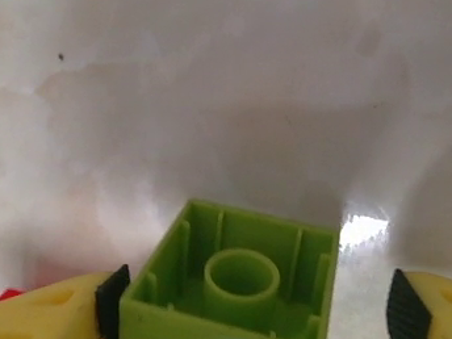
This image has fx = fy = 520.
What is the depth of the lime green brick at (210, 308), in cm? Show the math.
Physical size: about 3.2 cm
Edges: (122, 297), (328, 324)
Size in pixels = sqrt((328 - 122)^2 + (324 - 297)^2) = 208 px
Distance from the camera = focal length * physical size / size in pixels = 520 * 3.2 / 208 = 8.0 cm
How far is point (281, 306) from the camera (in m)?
0.095
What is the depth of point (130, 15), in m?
0.096
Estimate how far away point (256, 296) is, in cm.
8.5
